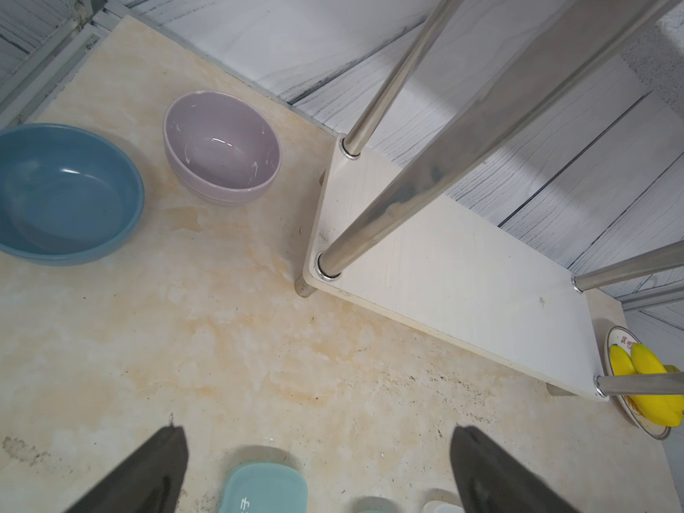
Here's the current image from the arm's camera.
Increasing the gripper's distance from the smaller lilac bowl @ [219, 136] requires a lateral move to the right.
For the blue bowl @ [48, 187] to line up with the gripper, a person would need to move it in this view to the right.
